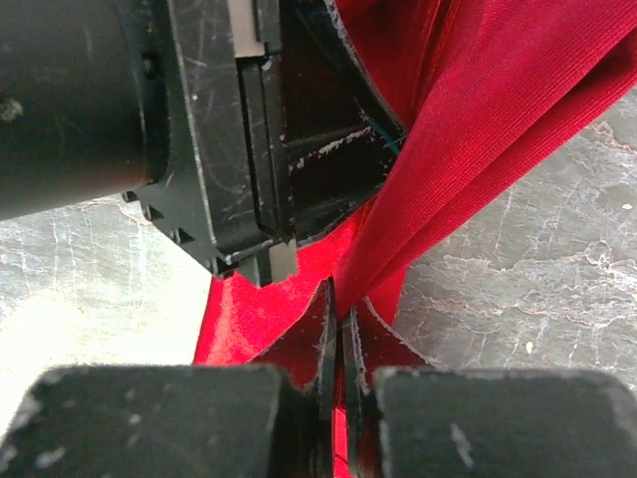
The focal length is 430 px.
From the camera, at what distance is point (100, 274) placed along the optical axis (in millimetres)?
218

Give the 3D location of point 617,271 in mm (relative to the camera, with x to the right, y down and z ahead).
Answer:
(130, 14, 177)

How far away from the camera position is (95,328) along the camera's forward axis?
0.228 meters

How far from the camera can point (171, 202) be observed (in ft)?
0.326

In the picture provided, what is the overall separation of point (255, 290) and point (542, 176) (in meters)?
0.134

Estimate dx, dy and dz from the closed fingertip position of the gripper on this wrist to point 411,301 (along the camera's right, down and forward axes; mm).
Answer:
(35, 11, 47)

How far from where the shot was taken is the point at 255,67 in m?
0.088

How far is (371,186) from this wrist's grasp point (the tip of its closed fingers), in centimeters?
3.7

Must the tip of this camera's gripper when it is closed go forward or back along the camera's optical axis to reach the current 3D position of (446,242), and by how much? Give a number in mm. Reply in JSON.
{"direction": "forward", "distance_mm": 37}

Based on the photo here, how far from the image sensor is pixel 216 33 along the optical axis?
0.073 metres

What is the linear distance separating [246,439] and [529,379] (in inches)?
0.87

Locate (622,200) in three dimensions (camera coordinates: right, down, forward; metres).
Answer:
(0.126, -0.016, 0.169)

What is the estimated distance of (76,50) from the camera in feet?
0.234

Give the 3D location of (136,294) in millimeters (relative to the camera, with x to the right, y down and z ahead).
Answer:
(-89, 27, 218)

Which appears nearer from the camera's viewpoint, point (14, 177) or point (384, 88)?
point (14, 177)

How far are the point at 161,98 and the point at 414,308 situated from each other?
149 mm

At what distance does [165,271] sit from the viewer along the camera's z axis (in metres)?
0.212

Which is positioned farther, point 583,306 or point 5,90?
point 583,306

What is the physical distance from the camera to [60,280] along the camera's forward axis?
0.732ft

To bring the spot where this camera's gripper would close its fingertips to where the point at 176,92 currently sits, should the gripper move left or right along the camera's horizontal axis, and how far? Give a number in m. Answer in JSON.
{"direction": "left", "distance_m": 0.033}

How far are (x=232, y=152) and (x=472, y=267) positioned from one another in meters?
0.138

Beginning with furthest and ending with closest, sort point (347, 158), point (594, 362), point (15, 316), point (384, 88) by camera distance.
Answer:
1. point (15, 316)
2. point (594, 362)
3. point (384, 88)
4. point (347, 158)

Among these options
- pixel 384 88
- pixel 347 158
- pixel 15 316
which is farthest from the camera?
pixel 15 316

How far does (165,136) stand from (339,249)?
11.0 centimetres

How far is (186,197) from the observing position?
90 millimetres

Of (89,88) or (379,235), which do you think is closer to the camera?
(89,88)
